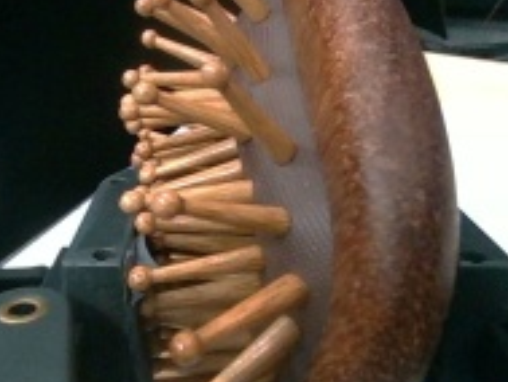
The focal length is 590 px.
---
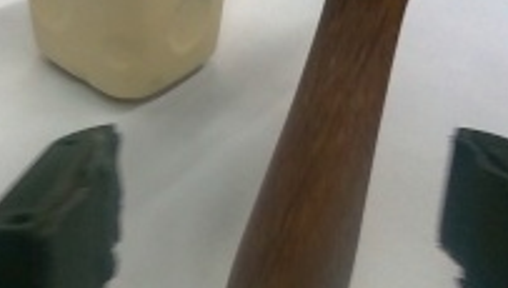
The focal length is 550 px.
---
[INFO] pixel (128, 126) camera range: 269 mm
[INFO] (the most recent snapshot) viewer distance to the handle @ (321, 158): 122 mm
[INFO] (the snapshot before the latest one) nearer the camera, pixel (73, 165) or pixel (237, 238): Pixel (237, 238)
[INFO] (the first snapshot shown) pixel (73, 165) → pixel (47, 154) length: 71 mm
